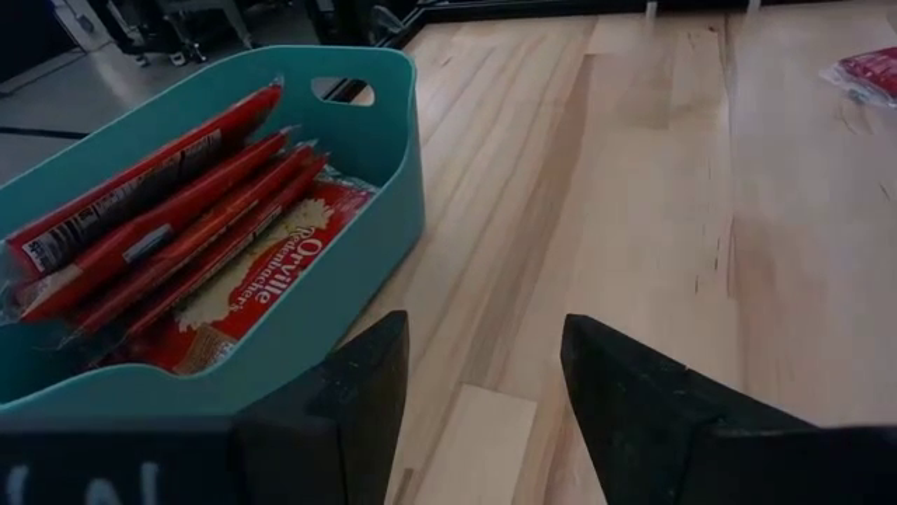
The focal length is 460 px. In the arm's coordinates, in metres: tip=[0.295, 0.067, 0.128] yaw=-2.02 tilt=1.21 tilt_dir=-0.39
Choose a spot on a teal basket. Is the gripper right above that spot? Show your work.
Teal basket: at (366, 133)
Going straight down, the gripper lands: below the picture
Error right in the picture ≈ -0.084 m
Error up in the picture ≈ 0.250 m
Picture right, in the arm's axes = (cos(yaw), sin(yaw)) = (cos(-2.02), sin(-2.02)) = (-0.434, -0.901)
Picture up, in the arm's axes = (-sin(yaw), cos(yaw)) = (0.901, -0.434)
Move = error right × picture right + error up × picture up = -0.084 × (-0.434, -0.901) + 0.250 × (0.901, -0.434) = (0.262, -0.033) m
Target = tip + move = (0.295, 0.067) + (0.262, -0.033) = (0.557, 0.034) m
Length of the move = √(0.262² + (-0.033)²) = 0.264 m
Lined up (within 0.02 m)? 0.264 ≥ 0.02, so no
